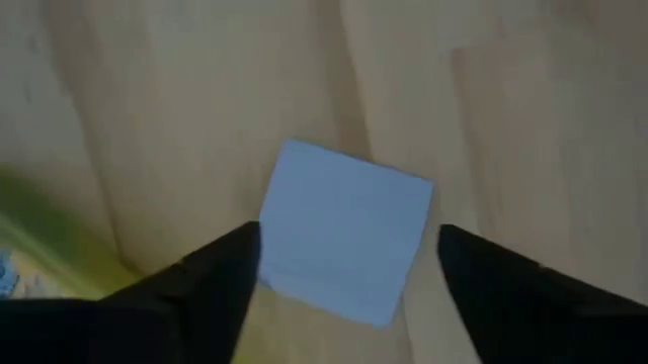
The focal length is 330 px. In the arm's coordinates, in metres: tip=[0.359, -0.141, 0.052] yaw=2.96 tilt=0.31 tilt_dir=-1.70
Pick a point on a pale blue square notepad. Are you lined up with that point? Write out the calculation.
Pale blue square notepad: pixel (334, 196)
Where the gripper would land: (349, 221)
Gap right in the picture: about -0.006 m
Gap up in the picture: about 0.012 m
Picture right, in the arm's axes = (cos(yaw), sin(yaw)) = (cos(2.96), sin(2.96)) = (-0.984, 0.181)
Picture up, in the arm's axes = (-sin(yaw), cos(yaw)) = (-0.181, -0.984)
Move = gap right * picture right + gap up * picture up = -0.006 * (-0.984, 0.181) + 0.012 * (-0.181, -0.984) = (0.004, -0.013) m
Goal = tip + move = (0.359, -0.141) + (0.004, -0.013) = (0.363, -0.154) m
Length of the move = sqrt(0.004^2 + (-0.013)^2) = 0.014 m
Lined up (within 0.02 m)? 0.014 < 0.02, so yes
